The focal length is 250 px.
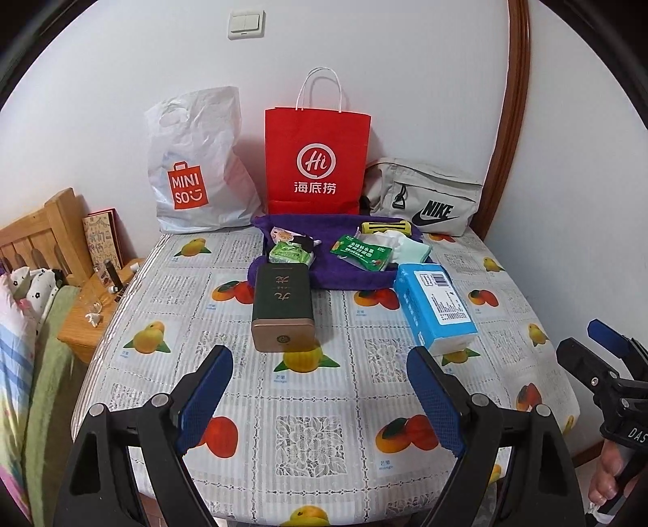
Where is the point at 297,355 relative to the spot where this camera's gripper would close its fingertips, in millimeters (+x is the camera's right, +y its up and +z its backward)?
(-30, -67, -204)

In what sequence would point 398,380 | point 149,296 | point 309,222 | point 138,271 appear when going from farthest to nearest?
point 309,222
point 138,271
point 149,296
point 398,380

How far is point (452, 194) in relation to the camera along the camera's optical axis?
56.5 centimetres

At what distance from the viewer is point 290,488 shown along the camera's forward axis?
0.20 m

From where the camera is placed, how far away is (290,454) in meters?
0.23

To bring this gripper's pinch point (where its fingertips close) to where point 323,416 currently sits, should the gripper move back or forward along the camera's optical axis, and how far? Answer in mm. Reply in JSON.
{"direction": "forward", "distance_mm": 141}

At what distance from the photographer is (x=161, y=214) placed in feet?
1.60

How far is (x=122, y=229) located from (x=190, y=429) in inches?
35.47

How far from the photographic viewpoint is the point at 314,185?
0.54 metres

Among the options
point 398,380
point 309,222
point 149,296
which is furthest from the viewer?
point 309,222

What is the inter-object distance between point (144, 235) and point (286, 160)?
22.29 inches

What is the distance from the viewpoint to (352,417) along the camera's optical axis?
0.892 feet

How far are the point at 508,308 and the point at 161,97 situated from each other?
3.291 ft

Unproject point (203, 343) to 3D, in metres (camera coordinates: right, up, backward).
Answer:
(-0.169, -0.091, -0.328)

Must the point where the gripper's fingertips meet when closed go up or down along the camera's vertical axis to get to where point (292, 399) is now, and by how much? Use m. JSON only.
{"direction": "down", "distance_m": 0.111}

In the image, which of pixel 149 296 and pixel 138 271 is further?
pixel 138 271

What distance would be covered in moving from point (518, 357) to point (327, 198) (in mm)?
537

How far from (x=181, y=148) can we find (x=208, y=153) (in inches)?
2.33

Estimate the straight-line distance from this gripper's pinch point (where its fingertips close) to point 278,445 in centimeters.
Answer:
19.2

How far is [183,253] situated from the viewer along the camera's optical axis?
47.6 cm

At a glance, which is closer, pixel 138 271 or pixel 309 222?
pixel 138 271

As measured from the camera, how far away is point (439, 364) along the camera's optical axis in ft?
1.09

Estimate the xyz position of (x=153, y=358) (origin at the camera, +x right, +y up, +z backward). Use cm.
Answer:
(-24.4, -11.2, -29.3)

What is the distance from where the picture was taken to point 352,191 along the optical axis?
558mm

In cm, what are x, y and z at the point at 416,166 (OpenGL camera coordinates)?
(23.9, 28.3, -53.5)

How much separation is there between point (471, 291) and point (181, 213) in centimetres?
65.2

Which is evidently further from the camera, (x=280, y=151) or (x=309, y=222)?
(x=309, y=222)
